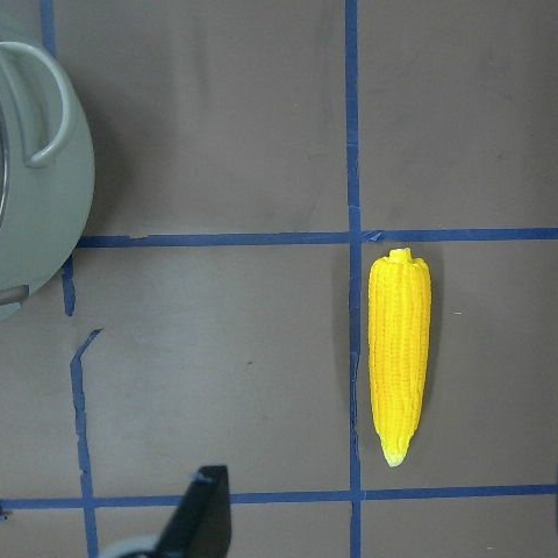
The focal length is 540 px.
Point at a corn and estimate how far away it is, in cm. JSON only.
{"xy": [400, 278], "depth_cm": 42.5}
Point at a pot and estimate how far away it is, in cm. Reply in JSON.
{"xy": [34, 142], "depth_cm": 33.3}
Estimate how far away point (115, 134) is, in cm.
44.3
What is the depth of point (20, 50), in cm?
31.9
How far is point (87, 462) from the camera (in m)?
0.49
